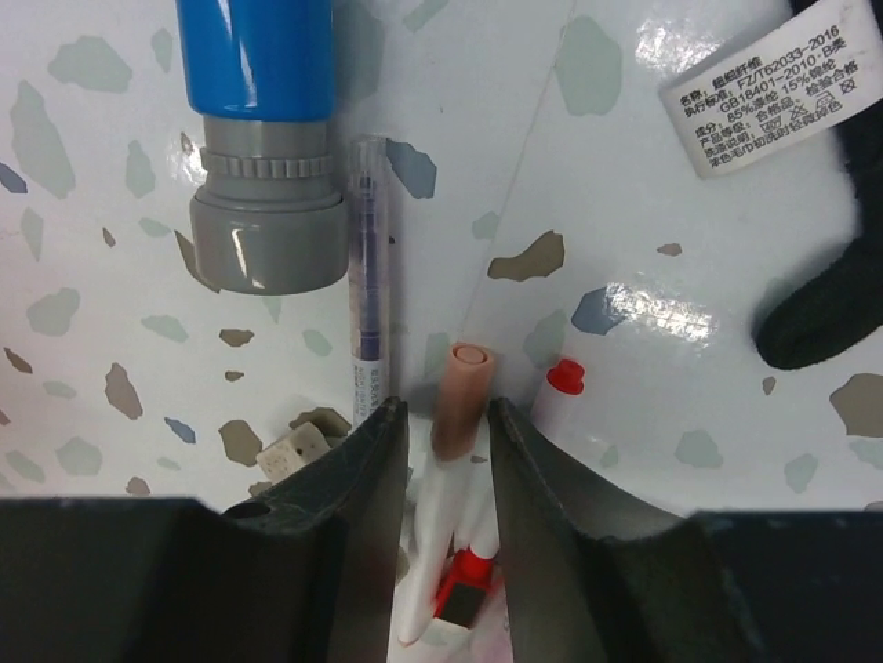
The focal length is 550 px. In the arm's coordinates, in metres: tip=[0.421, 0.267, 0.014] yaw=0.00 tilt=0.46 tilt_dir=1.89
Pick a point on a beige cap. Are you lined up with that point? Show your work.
Beige cap: at (461, 394)
Spot straight below the gripper: (447, 405)
Offset right in the picture ≈ 0.005 m
Offset up in the picture ≈ 0.007 m
Picture right, in the arm's axes = (cos(yaw), sin(yaw)) = (cos(0.00), sin(0.00)) = (1.000, 0.000)
Picture up, in the arm's axes = (-sin(yaw), cos(yaw)) = (0.000, 1.000)
Move = offset right × picture right + offset up × picture up = 0.005 × (1.000, 0.000) + 0.007 × (0.000, 1.000) = (0.005, 0.007) m
Target = tip + move = (0.421, 0.267) + (0.005, 0.007) = (0.426, 0.274) m
Length of the move = √(0.005² + 0.007²) = 0.009 m
Lined up (within 0.02 m)? 0.009 < 0.02, so yes
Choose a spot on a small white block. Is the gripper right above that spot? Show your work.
Small white block: at (293, 445)
Spot straight below the gripper: (447, 405)
Offset right in the picture ≈ -0.049 m
Offset up in the picture ≈ -0.021 m
Picture right, in the arm's axes = (cos(yaw), sin(yaw)) = (cos(0.00), sin(0.00)) = (1.000, 0.000)
Picture up, in the arm's axes = (-sin(yaw), cos(yaw)) = (0.000, 1.000)
Move = offset right × picture right + offset up × picture up = -0.049 × (1.000, 0.000) + (-0.021) × (0.000, 1.000) = (-0.049, -0.021) m
Target = tip + move = (0.421, 0.267) + (-0.049, -0.021) = (0.372, 0.246) m
Length of the move = √((-0.049)² + (-0.021)²) = 0.053 m
Lined up (within 0.02 m)? 0.053 ≥ 0.02, so no
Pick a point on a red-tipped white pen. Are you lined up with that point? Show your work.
Red-tipped white pen: at (563, 376)
Spot straight below the gripper: (447, 405)
Offset right in the picture ≈ 0.030 m
Offset up in the picture ≈ 0.012 m
Picture right, in the arm's axes = (cos(yaw), sin(yaw)) = (cos(0.00), sin(0.00)) = (1.000, 0.000)
Picture up, in the arm's axes = (-sin(yaw), cos(yaw)) = (0.000, 1.000)
Move = offset right × picture right + offset up × picture up = 0.030 × (1.000, 0.000) + 0.012 × (0.000, 1.000) = (0.030, 0.012) m
Target = tip + move = (0.421, 0.267) + (0.030, 0.012) = (0.451, 0.279) m
Length of the move = √(0.030² + 0.012²) = 0.032 m
Lined up (within 0.02 m)? 0.032 ≥ 0.02, so no
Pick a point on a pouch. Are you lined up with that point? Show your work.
Pouch: at (829, 304)
Spot straight below the gripper: (447, 405)
Offset right in the picture ≈ 0.086 m
Offset up in the picture ≈ 0.036 m
Picture right, in the arm's axes = (cos(yaw), sin(yaw)) = (cos(0.00), sin(0.00)) = (1.000, 0.000)
Picture up, in the arm's axes = (-sin(yaw), cos(yaw)) = (0.000, 1.000)
Move = offset right × picture right + offset up × picture up = 0.086 × (1.000, 0.000) + 0.036 × (0.000, 1.000) = (0.086, 0.036) m
Target = tip + move = (0.421, 0.267) + (0.086, 0.036) = (0.507, 0.303) m
Length of the move = √(0.086² + 0.036²) = 0.093 m
Lined up (within 0.02 m)? 0.093 ≥ 0.02, so no
